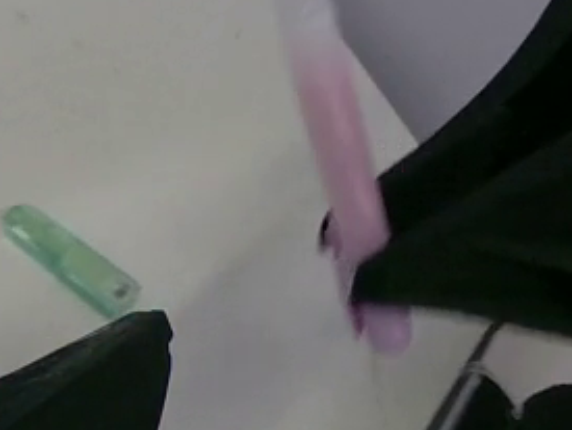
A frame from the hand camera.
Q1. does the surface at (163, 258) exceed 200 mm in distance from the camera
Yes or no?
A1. Yes

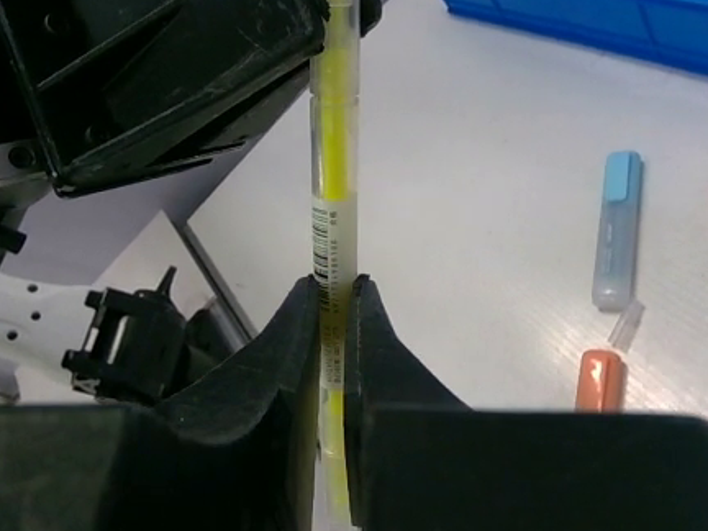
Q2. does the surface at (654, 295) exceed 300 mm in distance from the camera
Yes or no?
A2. Yes

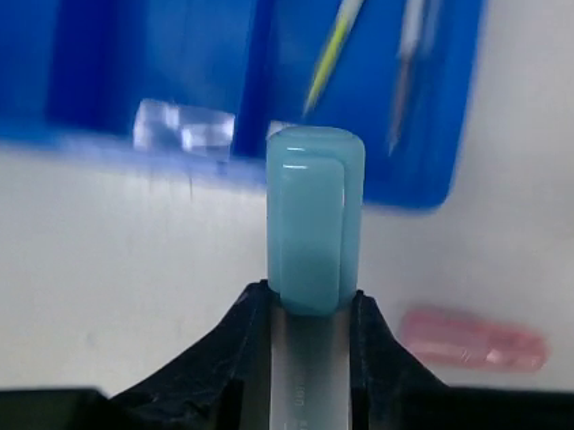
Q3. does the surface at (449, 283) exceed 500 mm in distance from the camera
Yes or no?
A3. No

